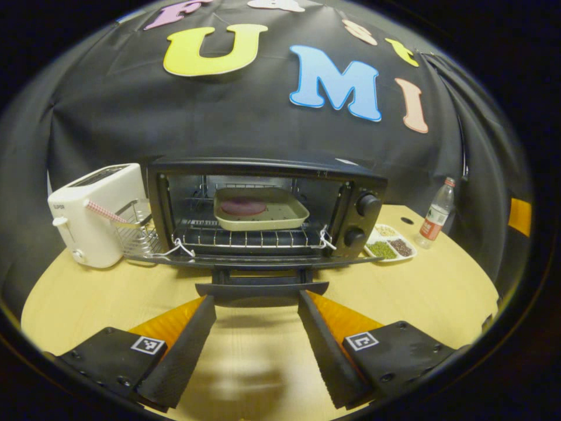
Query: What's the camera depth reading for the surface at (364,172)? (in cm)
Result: 26.2
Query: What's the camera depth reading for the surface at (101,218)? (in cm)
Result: 20.3
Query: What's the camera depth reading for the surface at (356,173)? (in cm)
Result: 25.3
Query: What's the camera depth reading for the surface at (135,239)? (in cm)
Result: 25.1
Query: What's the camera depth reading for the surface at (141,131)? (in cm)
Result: 39.7
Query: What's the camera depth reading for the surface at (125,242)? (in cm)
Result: 24.9
